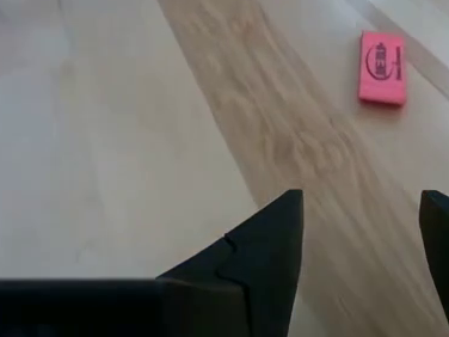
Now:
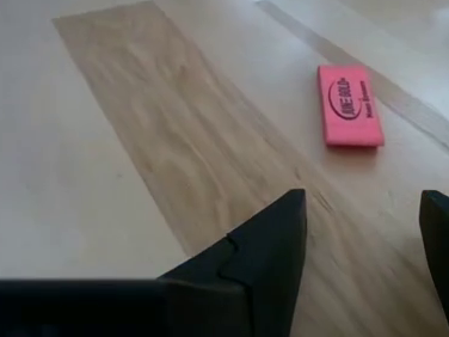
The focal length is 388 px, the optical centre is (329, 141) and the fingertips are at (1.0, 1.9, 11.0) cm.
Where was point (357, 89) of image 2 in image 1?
[393, 54]
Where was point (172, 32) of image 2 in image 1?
out of view
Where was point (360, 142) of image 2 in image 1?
[386, 100]
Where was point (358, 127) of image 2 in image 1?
[387, 87]
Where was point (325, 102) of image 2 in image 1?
[362, 63]
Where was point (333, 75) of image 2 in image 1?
[373, 40]
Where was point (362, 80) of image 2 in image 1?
[398, 46]
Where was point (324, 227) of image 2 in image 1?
[346, 162]
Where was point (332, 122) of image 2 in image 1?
[365, 81]
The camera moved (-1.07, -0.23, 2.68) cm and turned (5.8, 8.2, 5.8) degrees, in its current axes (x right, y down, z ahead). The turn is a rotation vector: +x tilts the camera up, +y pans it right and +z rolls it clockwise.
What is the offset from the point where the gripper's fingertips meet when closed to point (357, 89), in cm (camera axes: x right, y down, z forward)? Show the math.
Match in image 1: (393, 54)
Lens distortion: small
Without the rotation = (393, 54) rotated by (-5.8, -8.2, -5.8) degrees = (329, 92)
Disparity in x = 329 - 357 = -28 px
Pixels from centre = 329 - 329 = 0 px
Depth = (focal length * move right - pixels from centre * move ahead) / disparity = (388 * (-1.07) - 0 * 2.68) / (-28) = (-415.16 - 0) / (-28) = -415.16 / (-28) = 14.8 cm
Right of the camera = (x - centre x) * depth / focal length = (357 - 329) * 14.8 / 388 = 1.1 cm
Down from the camera = (y - centre y) * depth / focal length = (89 - 141) * 14.8 / 388 = -2.0 cm
From the fingertips = (right, down, depth) - fingertips = (1.1, -2.0, 14.8) - (1.0, 1.9, 11.0) = (0.1, -3.9, 3.8) cm
Between the fingers? no
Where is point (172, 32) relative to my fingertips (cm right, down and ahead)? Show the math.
Match in image 1: out of view, so can't triangulate
Estimated depth ~ 17.6 cm
Right of the camera = (x - centre x) * depth / focal length = (172 - 329) * 17.6 / 388 = -7.1 cm
Down from the camera = (y - centre y) * depth / focal length = (32 - 141) * 17.6 / 388 = -4.9 cm
From the fingertips = (right, down, depth) - fingertips = (-7.1, -4.9, 17.6) - (1.0, 1.9, 11.0) = (-8.1, -6.8, 6.6) cm
Between the fingers? no
